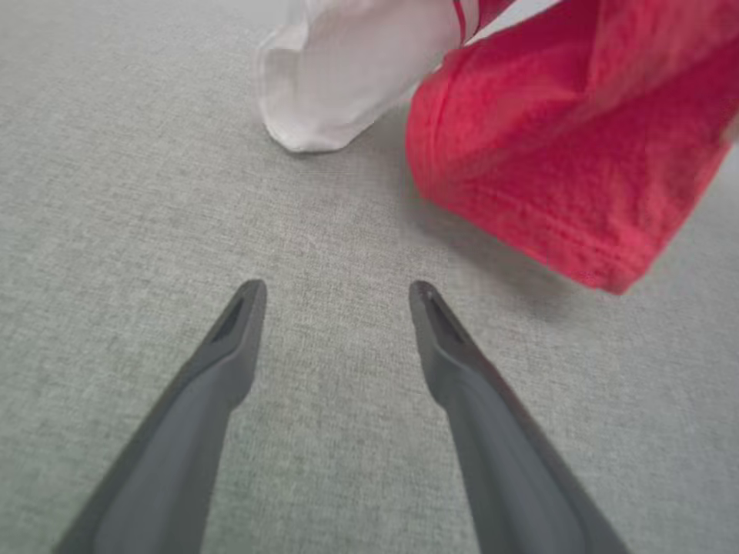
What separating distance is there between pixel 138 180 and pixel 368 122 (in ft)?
0.36

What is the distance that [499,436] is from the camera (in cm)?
6.5

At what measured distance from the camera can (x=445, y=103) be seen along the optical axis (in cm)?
14.9

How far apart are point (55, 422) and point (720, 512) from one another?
22.2 cm

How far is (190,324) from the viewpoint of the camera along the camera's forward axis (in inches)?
4.87

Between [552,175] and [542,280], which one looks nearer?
[552,175]

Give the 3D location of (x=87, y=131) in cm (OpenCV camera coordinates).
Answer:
(-12.9, -6.7, 16.2)

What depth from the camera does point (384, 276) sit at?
156 mm

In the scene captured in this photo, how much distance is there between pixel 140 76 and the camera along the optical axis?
0.20m

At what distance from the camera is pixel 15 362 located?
10.4 cm

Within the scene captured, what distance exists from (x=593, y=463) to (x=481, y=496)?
9.6 cm

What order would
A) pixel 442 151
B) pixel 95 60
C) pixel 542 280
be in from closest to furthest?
1. pixel 442 151
2. pixel 542 280
3. pixel 95 60

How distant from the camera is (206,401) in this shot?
6.7 centimetres

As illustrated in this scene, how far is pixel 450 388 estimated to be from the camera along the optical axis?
78mm

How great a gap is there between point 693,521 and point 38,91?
33.4cm

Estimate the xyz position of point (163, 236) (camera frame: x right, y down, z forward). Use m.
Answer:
(-0.079, -0.015, 0.140)

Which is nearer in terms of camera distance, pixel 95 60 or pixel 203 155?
pixel 203 155

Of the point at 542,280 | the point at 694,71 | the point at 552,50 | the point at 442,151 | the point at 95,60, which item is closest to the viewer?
the point at 694,71

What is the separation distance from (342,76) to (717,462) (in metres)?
0.22

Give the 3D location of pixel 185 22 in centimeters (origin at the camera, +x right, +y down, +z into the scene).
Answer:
(-14.0, -19.4, 27.0)

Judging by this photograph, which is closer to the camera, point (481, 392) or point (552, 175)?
point (481, 392)

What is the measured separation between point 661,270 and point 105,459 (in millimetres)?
259

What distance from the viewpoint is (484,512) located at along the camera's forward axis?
0.06 m
